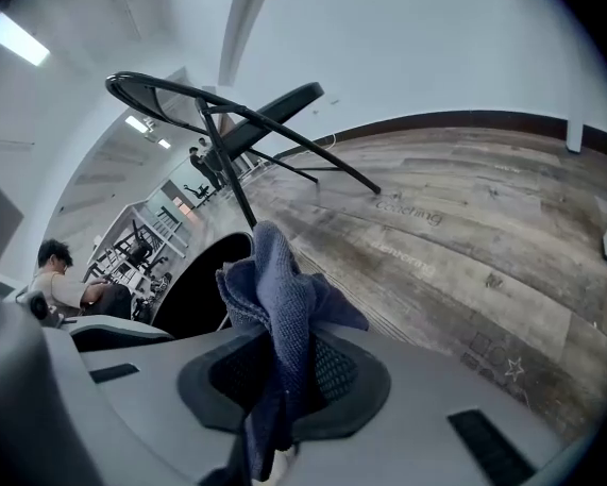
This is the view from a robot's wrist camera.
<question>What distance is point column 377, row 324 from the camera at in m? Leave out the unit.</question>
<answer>0.272</answer>
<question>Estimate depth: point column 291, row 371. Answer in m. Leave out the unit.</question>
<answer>0.076</answer>
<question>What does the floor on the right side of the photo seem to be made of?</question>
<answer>Wood or wood-look planks</answer>
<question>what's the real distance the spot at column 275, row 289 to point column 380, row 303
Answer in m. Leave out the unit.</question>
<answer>0.291</answer>
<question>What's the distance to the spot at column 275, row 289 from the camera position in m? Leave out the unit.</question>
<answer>0.080</answer>
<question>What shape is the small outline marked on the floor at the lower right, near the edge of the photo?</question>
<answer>It is a star.</answer>
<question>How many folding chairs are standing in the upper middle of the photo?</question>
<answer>There is one folding chair there.</answer>
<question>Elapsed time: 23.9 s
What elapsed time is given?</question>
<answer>The elapsed time given is 23.9 s.</answer>
